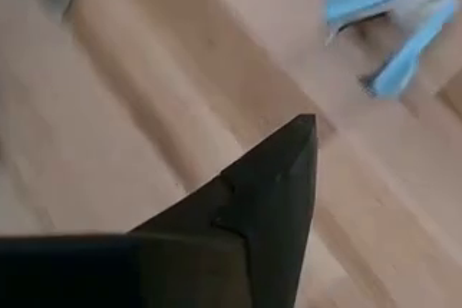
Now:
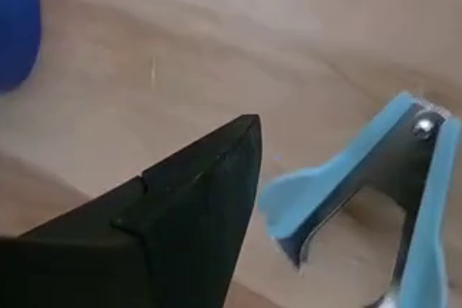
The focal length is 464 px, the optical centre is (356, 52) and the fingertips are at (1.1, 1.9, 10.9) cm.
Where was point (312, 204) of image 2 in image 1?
[356, 6]
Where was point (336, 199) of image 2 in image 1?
[371, 10]
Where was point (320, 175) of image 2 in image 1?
out of view
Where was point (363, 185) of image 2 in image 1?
[389, 11]
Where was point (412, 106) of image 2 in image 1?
out of view
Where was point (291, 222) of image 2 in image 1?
[340, 10]
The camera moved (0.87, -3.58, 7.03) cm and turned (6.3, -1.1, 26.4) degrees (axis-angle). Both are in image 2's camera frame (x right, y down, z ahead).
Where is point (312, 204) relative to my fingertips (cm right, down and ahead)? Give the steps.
In image 1: (356, 6)
Lens distortion: small
Corrected for the turn = (356, 6) rotated by (-6.3, 1.1, -26.4) degrees = (356, 58)
Disparity in y = 58 - 204 = -146 px
Pixels from centre = 58 - 52 = 6 px
Depth = (focal length * move down - pixels from centre * move ahead) / disparity = (464 * (-3.58) - 6 * 7.03) / (-146) = (-1661.12 - 42.18) / (-146) = -1703.3 / (-146) = 11.7 cm
Right of the camera = (x - centre x) * depth / focal length = (312 - 356) * 11.7 / 464 = -1.1 cm
Down from the camera = (y - centre y) * depth / focal length = (204 - 52) * 11.7 / 464 = 3.8 cm
From the fingertips = (right, down, depth) - fingertips = (-1.1, 3.8, 11.7) - (1.1, 1.9, 10.9) = (-2.2, 1.9, 0.8) cm
Would the fingertips close on that exact spot? no
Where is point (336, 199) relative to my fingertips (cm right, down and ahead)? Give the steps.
In image 1: (371, 10)
Lens distortion: small
Corrected for the turn = (371, 10) rotated by (-6.3, 1.1, -26.4) degrees = (371, 55)
Disparity in y = 55 - 199 = -144 px
Pixels from centre = 55 - 52 = 3 px
Depth = (focal length * move down - pixels from centre * move ahead) / disparity = (464 * (-3.58) - 3 * 7.03) / (-144) = (-1661.12 - 21.09) / (-144) = -1682.21 / (-144) = 11.7 cm
Right of the camera = (x - centre x) * depth / focal length = (336 - 356) * 11.7 / 464 = -0.5 cm
Down from the camera = (y - centre y) * depth / focal length = (199 - 52) * 11.7 / 464 = 3.7 cm
From the fingertips = (right, down, depth) - fingertips = (-0.5, 3.7, 11.7) - (1.1, 1.9, 10.9) = (-1.6, 1.8, 0.8) cm
Would the fingertips close on that exact spot? no
